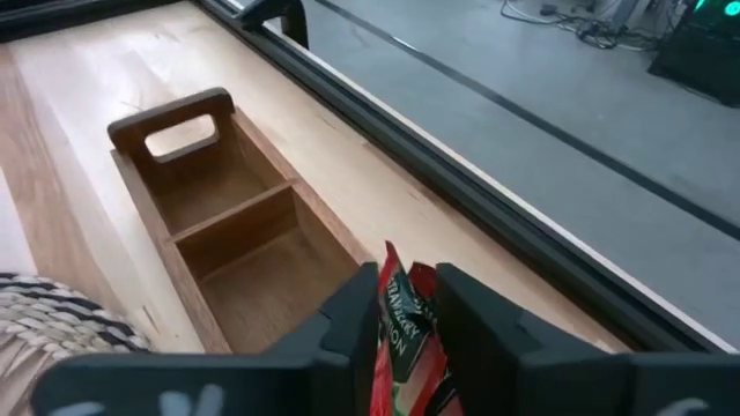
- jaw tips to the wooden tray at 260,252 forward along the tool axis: 102 mm
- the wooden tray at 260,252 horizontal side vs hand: left
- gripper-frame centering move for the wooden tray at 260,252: left by 76 mm; down by 45 mm
